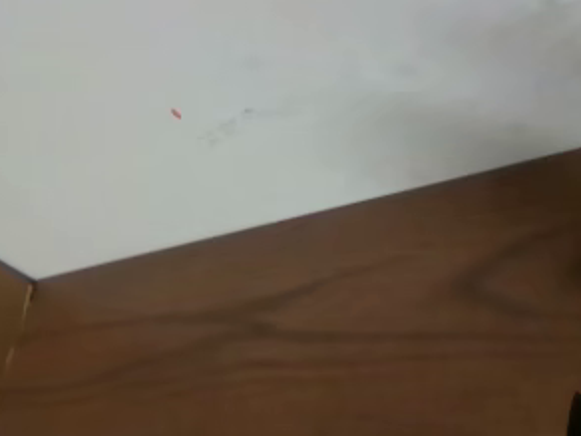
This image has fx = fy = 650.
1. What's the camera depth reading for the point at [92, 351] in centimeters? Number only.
66.8
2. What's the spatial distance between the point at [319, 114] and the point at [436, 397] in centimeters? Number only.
22.3
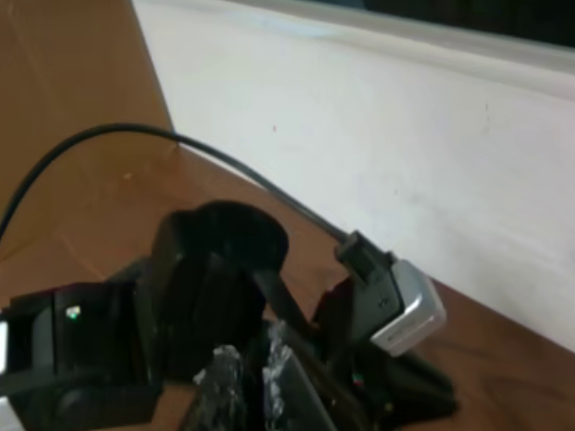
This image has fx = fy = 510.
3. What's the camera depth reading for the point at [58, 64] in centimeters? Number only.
90.6
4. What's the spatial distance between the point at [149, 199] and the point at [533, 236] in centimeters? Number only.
73.0
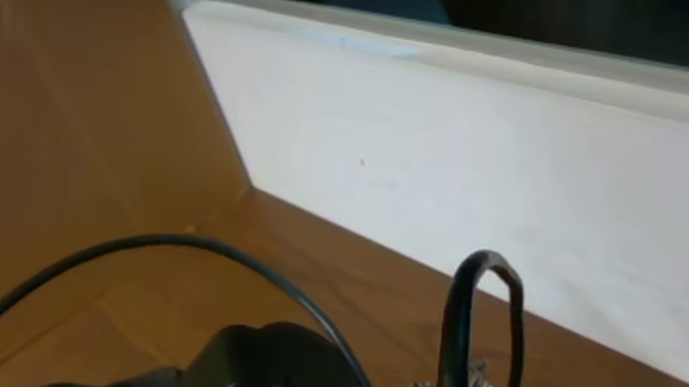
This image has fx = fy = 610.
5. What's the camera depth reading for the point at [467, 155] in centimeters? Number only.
73.8
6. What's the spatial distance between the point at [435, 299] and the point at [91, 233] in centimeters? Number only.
57.0
